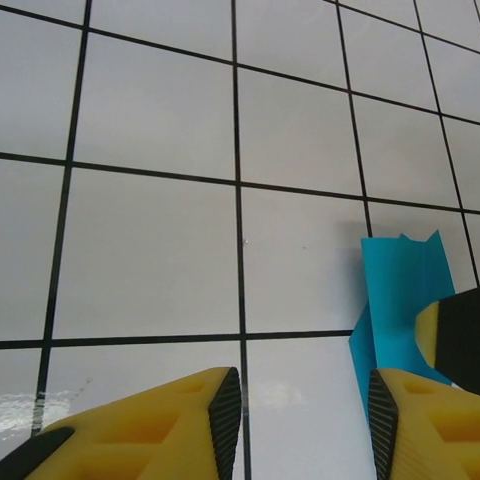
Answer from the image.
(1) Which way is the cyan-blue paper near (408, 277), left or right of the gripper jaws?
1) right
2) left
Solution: 1)
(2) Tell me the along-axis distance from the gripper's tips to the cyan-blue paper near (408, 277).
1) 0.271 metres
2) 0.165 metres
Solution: 2)
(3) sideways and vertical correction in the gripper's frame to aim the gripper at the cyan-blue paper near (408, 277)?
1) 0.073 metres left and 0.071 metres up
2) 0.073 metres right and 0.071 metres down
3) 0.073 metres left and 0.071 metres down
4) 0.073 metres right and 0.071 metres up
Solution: 2)
